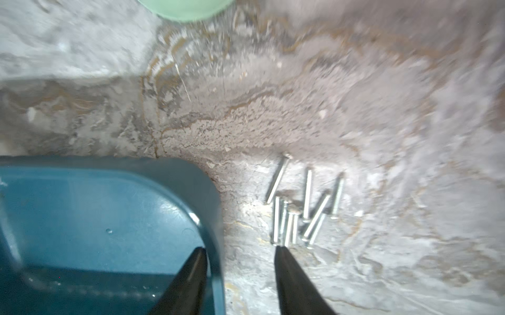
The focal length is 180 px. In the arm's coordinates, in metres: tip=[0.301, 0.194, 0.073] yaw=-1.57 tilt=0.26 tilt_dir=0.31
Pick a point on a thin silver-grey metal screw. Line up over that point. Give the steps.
Thin silver-grey metal screw: pixel (286, 156)
Spot straight below the gripper: (249, 201)
Offset right in the picture ≈ 0.028 m
Offset up in the picture ≈ 0.040 m
Picture right, in the arm's axes = (cos(yaw), sin(yaw)) = (cos(-1.57), sin(-1.57)) = (0.001, -1.000)
Picture up, in the arm's axes = (-sin(yaw), cos(yaw)) = (1.000, 0.001)
Move = offset right · picture right + offset up · picture up = 0.028 · (0.001, -1.000) + 0.040 · (1.000, 0.001) = (0.040, -0.028) m
New position = tip + move = (0.301, 0.194) + (0.040, -0.028) = (0.341, 0.166) m
Distance to move = √(0.040² + (-0.028)²) = 0.049 m
Lined up before moving (within 0.02 m)? 0.049 ≥ 0.02, so no
